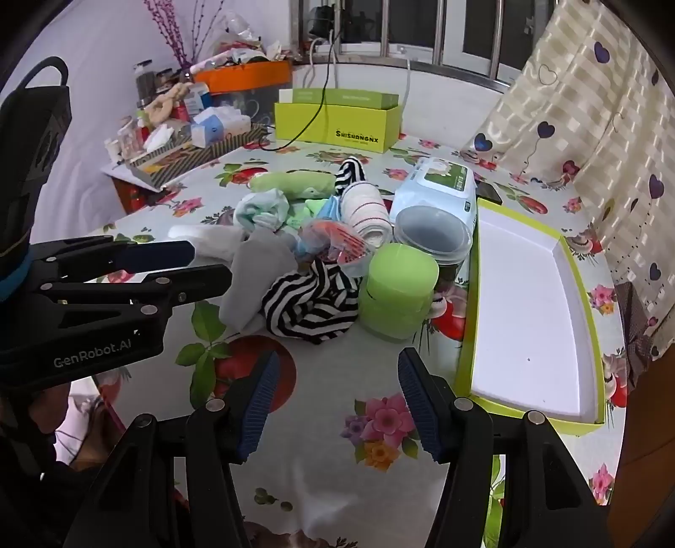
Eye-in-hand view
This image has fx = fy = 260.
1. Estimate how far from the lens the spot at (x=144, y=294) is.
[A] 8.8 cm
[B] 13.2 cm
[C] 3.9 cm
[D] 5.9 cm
A
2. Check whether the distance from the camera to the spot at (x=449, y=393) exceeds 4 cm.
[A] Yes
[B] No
A
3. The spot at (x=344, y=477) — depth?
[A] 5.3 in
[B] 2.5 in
A
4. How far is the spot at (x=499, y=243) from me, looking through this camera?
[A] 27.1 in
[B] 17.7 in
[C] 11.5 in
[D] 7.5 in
C
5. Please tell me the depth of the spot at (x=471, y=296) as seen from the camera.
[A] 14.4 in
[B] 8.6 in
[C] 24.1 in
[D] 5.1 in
B
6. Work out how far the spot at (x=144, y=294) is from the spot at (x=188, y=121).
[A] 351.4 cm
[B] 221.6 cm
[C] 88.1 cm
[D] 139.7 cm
C
